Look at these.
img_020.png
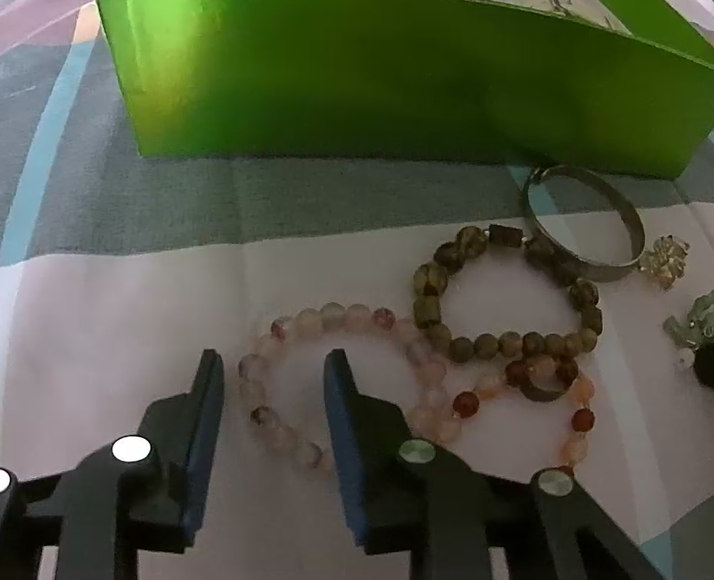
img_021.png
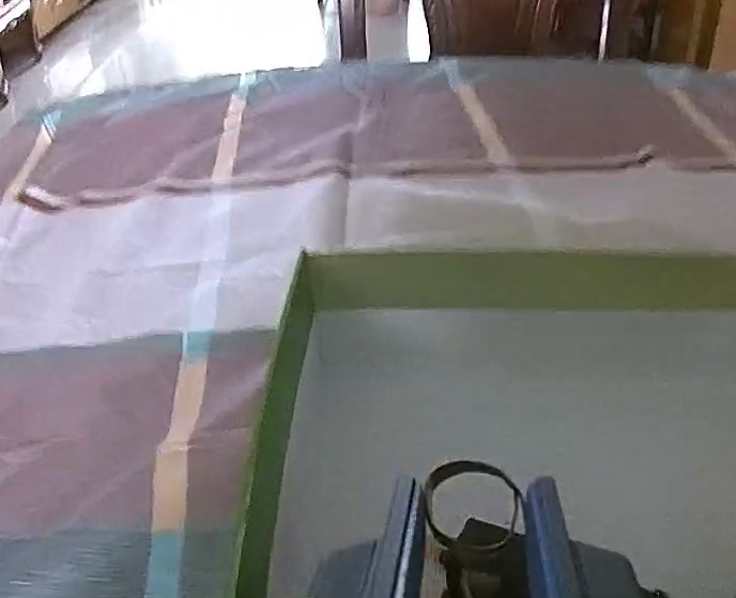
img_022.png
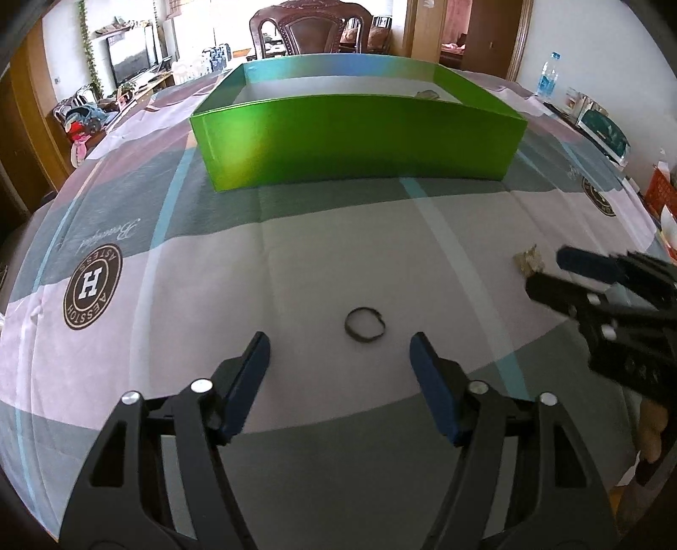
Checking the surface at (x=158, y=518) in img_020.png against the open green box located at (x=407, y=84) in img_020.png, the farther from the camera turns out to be the open green box located at (x=407, y=84) in img_020.png.
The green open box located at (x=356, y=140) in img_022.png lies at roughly 7 in from the camera.
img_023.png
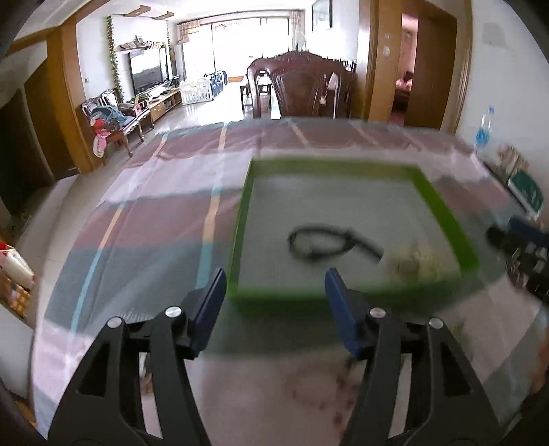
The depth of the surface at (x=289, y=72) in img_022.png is 11 in.
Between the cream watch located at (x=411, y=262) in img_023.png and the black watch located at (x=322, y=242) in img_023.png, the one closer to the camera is the cream watch.
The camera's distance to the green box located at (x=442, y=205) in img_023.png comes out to 9 in.
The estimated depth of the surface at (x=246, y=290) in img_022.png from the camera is 6 in.
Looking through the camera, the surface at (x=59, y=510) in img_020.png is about 2 in away.
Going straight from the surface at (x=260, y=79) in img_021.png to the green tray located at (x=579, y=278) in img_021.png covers 17 in.
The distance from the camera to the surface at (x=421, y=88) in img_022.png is 12 in.
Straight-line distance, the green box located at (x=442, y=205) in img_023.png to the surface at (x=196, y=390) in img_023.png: 14 in.
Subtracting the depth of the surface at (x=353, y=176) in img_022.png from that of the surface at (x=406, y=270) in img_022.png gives -2 in.
